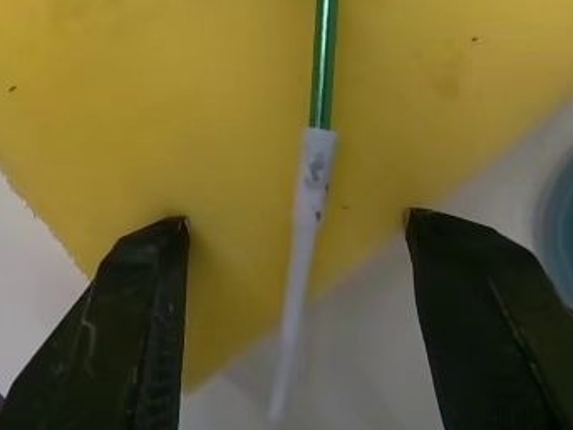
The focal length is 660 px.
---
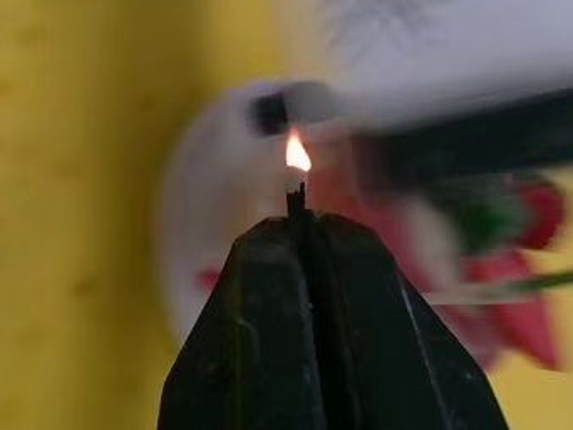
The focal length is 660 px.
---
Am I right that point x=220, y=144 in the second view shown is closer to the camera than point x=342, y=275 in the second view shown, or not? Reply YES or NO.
NO

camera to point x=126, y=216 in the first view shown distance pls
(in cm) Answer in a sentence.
It's about 9.8cm away.

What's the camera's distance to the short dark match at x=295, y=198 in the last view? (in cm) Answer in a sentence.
Its depth is about 8.8cm.

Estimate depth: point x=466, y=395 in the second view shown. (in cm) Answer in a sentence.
It's 6.7cm away.

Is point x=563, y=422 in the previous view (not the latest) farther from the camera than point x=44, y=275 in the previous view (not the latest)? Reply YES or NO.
NO

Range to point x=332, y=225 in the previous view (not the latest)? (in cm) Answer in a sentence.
It's 10.1cm away.

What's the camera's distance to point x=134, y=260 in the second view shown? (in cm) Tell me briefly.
About 18.5cm.

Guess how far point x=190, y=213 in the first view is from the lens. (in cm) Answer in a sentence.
The depth is 9.9cm.

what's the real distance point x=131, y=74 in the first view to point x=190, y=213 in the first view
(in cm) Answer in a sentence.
I get 2.2cm.

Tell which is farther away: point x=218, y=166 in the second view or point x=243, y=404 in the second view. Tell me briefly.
Point x=218, y=166 in the second view, I'd say.

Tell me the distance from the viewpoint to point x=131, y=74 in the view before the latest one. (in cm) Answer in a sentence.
Its depth is about 9.4cm.

